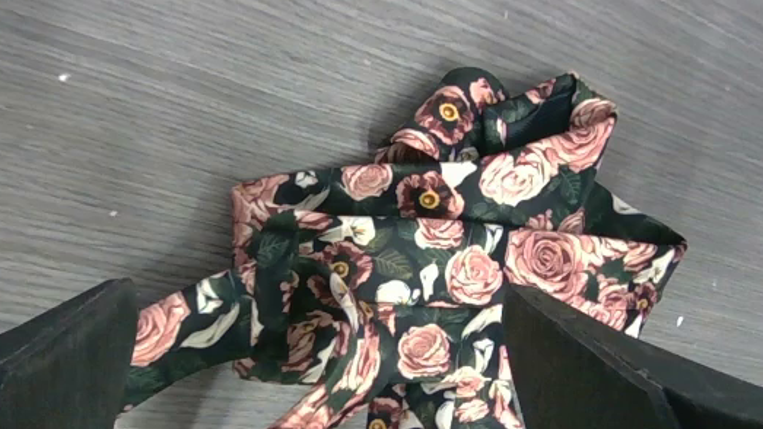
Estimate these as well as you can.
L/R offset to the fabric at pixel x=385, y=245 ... 2.3 cm to the right
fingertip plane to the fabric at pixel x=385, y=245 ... 5.0 cm
